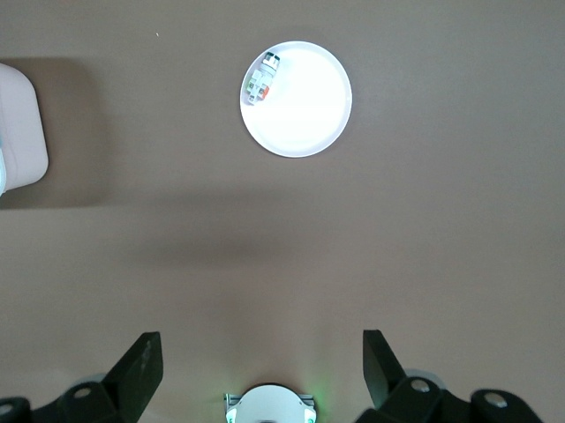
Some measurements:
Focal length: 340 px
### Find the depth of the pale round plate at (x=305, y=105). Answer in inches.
22.6 in

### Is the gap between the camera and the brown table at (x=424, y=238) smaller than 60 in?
Yes

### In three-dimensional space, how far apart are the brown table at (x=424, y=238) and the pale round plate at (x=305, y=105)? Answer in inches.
12.6 in

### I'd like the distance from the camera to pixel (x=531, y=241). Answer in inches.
24.5 in

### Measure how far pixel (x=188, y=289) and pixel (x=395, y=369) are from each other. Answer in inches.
23.4 in

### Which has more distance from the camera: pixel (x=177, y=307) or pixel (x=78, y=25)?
Pixel (x=177, y=307)

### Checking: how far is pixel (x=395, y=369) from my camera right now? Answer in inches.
4.5 in

